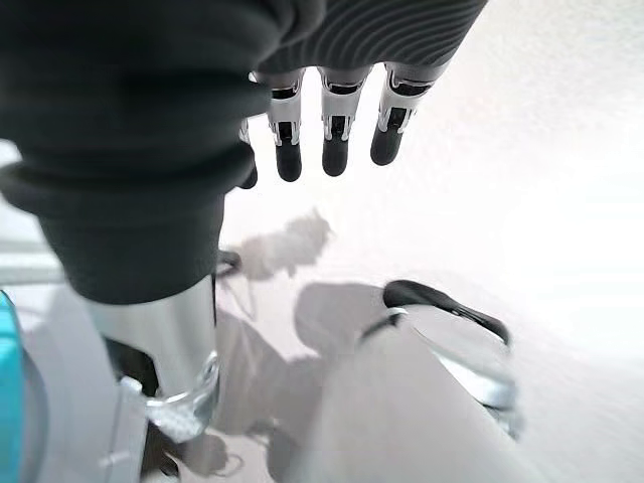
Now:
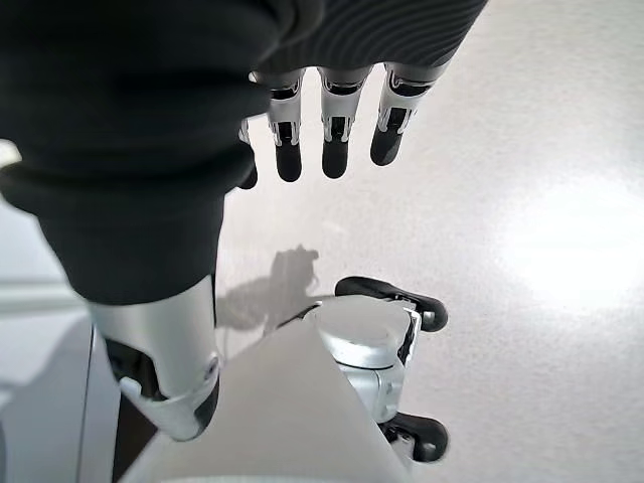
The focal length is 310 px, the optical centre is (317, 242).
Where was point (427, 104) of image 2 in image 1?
[527, 80]
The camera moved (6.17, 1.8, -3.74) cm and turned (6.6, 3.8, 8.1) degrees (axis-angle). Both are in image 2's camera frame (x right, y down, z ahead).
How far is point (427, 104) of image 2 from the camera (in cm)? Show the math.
In image 1: (527, 80)
Lens distortion: small
Without the rotation = (527, 80) rotated by (-6.6, -3.8, -8.1) degrees = (468, 104)
Shift in x = 468 - 427 = 41 px
Pixels from centre = 468 - 317 = 151 px
Depth = (focal length * move right - pixels from centre * move ahead) / shift = (310 * 6.17 - 151 * (-3.74)) / 41 = (1912.7 - (-564.74)) / 41 = 2477.44 / 41 = 60.4 cm
